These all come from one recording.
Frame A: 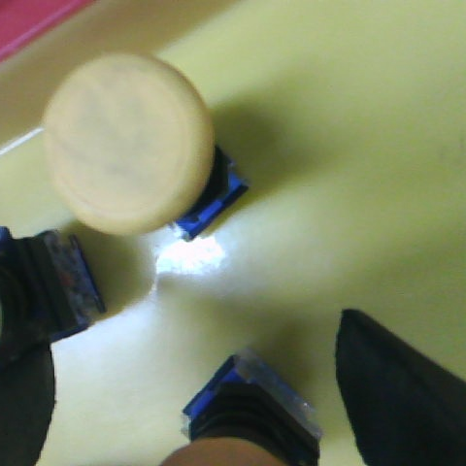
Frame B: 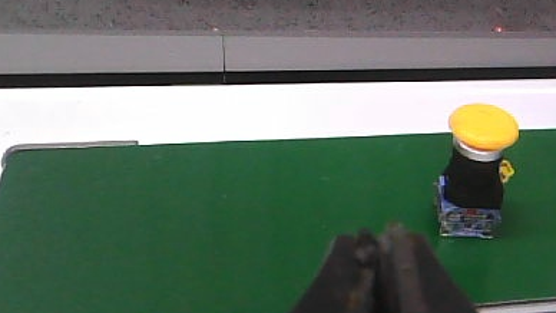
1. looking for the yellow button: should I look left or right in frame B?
right
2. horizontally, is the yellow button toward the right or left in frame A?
left
